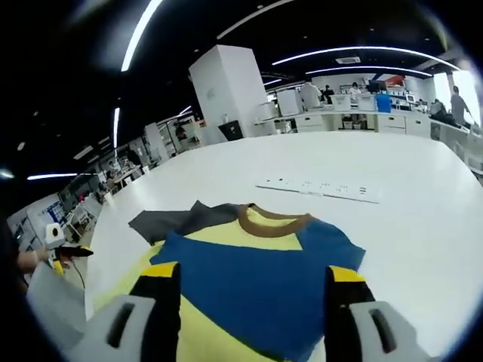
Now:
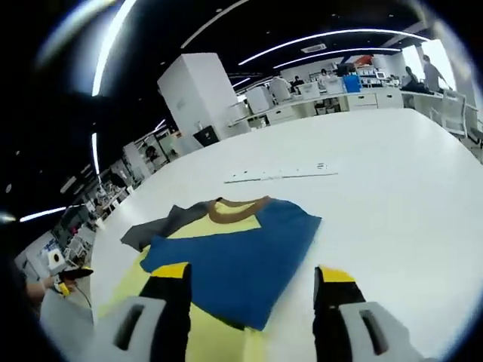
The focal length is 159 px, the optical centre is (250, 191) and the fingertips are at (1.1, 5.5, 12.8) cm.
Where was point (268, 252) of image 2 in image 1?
[310, 281]
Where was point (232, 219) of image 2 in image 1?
[268, 233]
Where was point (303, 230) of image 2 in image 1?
[348, 262]
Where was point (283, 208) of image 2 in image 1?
[327, 232]
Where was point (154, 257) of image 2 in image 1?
[167, 256]
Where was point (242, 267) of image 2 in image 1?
[280, 293]
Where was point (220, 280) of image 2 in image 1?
[252, 303]
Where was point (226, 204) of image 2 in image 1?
[260, 213]
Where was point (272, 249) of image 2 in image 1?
[315, 278]
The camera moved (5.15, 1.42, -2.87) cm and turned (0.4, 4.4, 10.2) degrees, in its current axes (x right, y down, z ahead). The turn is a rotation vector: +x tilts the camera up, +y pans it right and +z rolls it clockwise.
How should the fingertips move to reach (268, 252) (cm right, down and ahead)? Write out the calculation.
In image 1: (310, 281)
Lens distortion: too large to triangulate
Depth ~ 18.4 cm
Right of the camera ~ 2.2 cm
Down from the camera ~ 7.4 cm
From the fingertips = (right, down, depth) - fingertips = (2.2, 7.4, 18.4) - (1.1, 5.5, 12.8) = (1.1, 1.9, 5.6) cm
Is that point where the fingertips would close? no
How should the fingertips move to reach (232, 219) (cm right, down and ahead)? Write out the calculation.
In image 1: (268, 233)
Lens distortion: small
Without the rotation = (268, 233) rotated by (-0.4, -4.4, -10.2) degrees = (263, 231)
Shift in x = 263 - 232 = 31 px
Pixels from centre = 263 - 250 = 13 px
Depth = (focal length * move right - pixels from centre * move ahead) / shift = (159 * 5.15 - 13 * (-2.87)) / 31 = (818.85 - (-37.31)) / 31 = 856.16 / 31 = 27.6 cm
Right of the camera = (x - centre x) * depth / focal length = (232 - 250) * 27.6 / 159 = -3.1 cm
Down from the camera = (y - centre y) * depth / focal length = (219 - 191) * 27.6 / 159 = 4.9 cm
From the fingertips = (right, down, depth) - fingertips = (-3.1, 4.9, 27.6) - (1.1, 5.5, 12.8) = (-4.2, -0.6, 14.8) cm
Is that point where the fingertips would close? no
